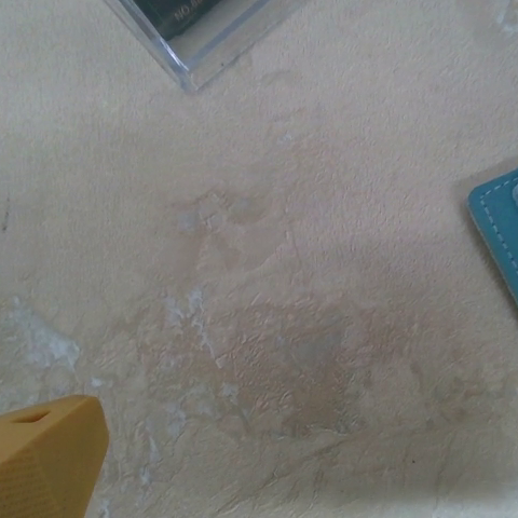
The side-to-side move that centers the gripper on the card holder seen at [499, 233] is 2.2 inches to the right.
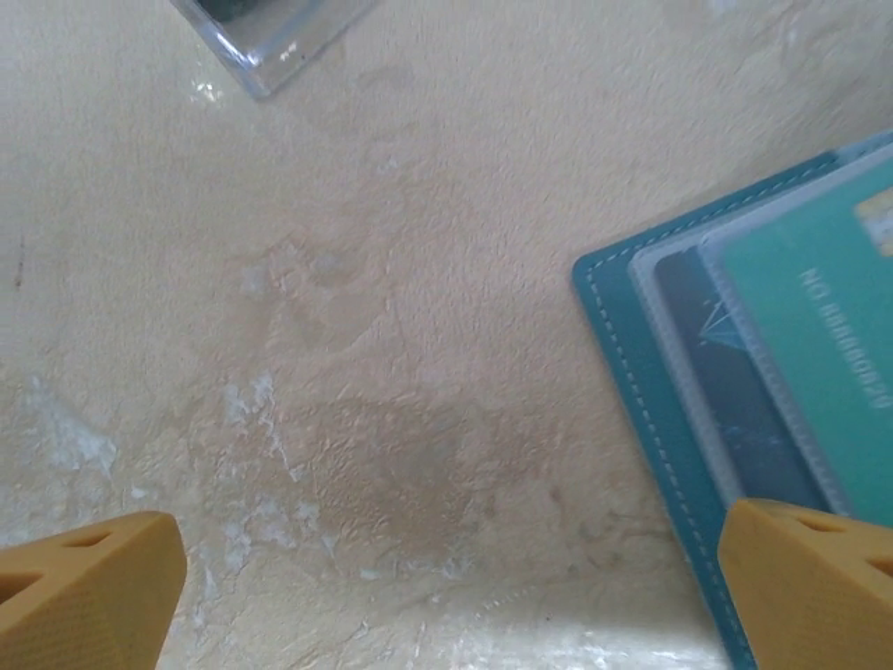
The side-to-side move that centers the gripper on the dark card seen at [726, 398] is 2.2 inches to the right.
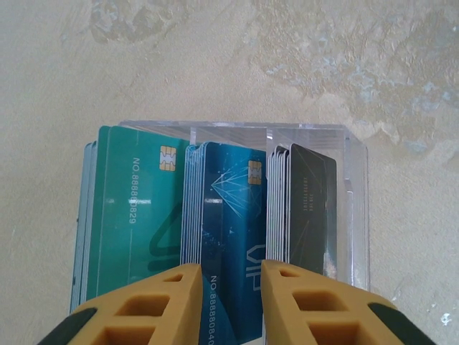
The side-to-side move that centers the gripper on the box seen at [355, 201] is 2.8 inches to the right.
